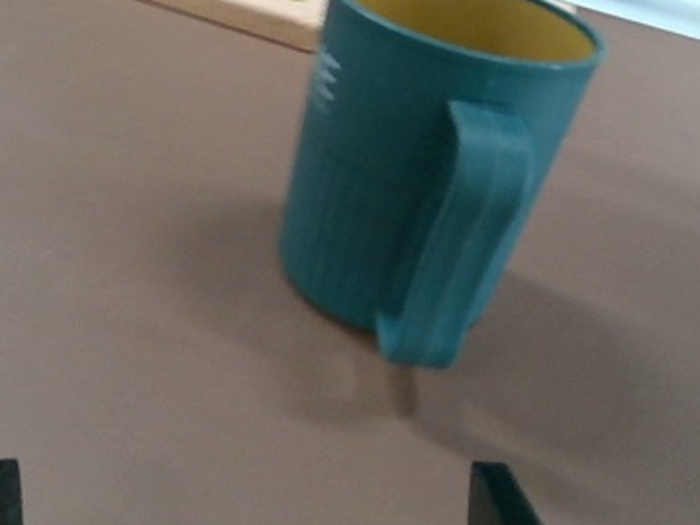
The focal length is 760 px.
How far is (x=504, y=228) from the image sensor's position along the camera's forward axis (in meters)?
0.19

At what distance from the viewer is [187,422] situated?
19.3 centimetres

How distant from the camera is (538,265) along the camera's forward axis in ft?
0.97

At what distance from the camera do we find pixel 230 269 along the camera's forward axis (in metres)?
0.25

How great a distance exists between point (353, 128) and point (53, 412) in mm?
106

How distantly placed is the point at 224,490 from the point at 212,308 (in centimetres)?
6.6

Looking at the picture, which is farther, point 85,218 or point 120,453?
point 85,218

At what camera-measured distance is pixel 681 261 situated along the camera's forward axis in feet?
1.06

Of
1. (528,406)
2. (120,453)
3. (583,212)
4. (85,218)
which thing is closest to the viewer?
(120,453)

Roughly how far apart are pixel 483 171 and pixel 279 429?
8.3cm

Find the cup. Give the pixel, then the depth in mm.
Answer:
[424, 181], 203 mm

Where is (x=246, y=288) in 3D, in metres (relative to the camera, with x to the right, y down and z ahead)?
(-0.033, 0.008, 0.242)

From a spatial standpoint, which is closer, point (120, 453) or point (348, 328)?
point (120, 453)

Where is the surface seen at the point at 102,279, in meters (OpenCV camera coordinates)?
(-0.076, 0.005, 0.229)

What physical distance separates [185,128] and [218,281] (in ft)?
0.35

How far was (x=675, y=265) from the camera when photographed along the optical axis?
0.32 metres

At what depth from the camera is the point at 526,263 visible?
0.29m

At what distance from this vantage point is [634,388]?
0.25 m
